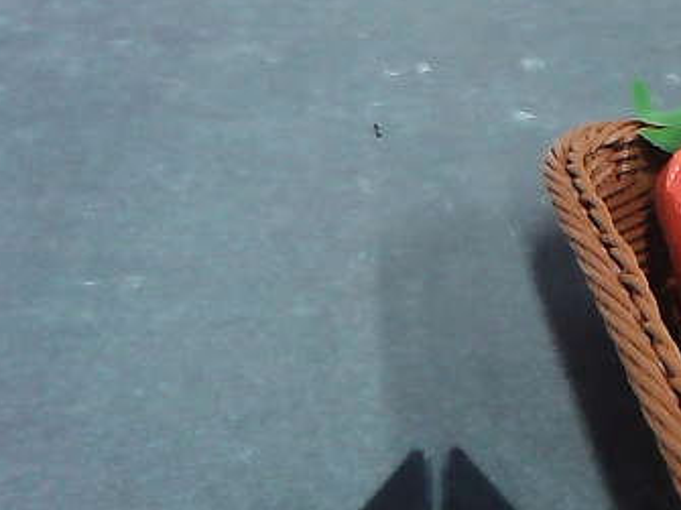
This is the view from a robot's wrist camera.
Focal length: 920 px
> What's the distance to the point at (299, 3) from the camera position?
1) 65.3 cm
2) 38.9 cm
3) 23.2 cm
1
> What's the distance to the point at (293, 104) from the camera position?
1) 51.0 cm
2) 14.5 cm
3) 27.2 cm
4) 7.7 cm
1
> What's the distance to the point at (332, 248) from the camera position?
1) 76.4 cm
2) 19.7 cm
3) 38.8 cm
3
